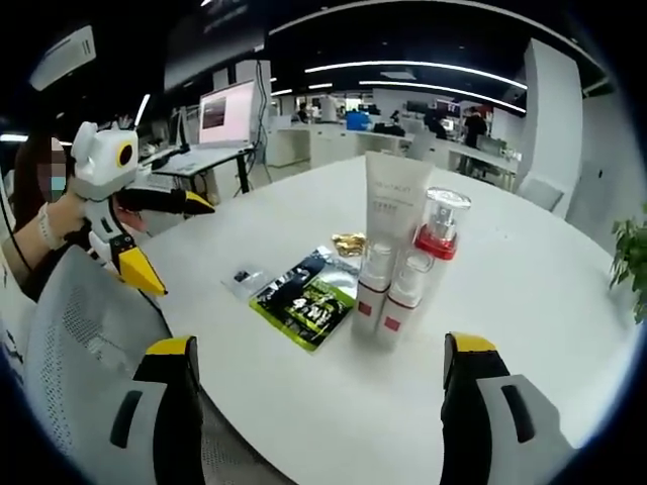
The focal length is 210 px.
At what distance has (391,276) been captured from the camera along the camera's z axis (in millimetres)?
178

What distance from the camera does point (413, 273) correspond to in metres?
0.154

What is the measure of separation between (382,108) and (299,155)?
98.95 inches

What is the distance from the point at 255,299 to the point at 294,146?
3.644 meters

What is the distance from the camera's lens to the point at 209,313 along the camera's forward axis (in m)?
0.256

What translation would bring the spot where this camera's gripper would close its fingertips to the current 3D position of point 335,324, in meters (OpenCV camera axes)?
(0.006, 0.042, 0.115)

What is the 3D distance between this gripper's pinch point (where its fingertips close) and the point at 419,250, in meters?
0.095

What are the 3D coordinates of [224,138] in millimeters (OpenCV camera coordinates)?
(-347, -381, 658)

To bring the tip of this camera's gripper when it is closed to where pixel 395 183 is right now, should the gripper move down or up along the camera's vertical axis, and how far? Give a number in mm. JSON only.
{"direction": "up", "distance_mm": 106}

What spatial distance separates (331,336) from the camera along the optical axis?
0.759ft

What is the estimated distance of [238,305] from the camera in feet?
0.887

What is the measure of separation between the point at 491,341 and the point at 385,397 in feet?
0.542

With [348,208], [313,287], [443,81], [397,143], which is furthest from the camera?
[443,81]

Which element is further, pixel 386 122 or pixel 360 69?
pixel 360 69

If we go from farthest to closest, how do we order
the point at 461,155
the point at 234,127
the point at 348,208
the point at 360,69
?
the point at 360,69
the point at 461,155
the point at 234,127
the point at 348,208

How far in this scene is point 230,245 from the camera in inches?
15.56

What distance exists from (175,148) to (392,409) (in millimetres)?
1512

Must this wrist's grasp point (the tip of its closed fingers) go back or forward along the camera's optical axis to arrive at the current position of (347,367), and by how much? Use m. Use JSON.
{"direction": "forward", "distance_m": 0.070}

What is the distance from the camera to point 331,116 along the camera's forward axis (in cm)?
349.9

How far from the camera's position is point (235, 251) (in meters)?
0.378

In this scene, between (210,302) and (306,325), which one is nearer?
(306,325)

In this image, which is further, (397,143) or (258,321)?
(397,143)

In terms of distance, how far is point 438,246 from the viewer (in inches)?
6.18

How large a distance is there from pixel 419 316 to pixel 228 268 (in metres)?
0.293

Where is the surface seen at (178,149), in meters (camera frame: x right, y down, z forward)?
(-0.881, -0.588, 1.023)

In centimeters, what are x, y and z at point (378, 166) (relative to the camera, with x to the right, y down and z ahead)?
(5.0, -6.7, 17.2)

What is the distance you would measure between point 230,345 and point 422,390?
0.722ft
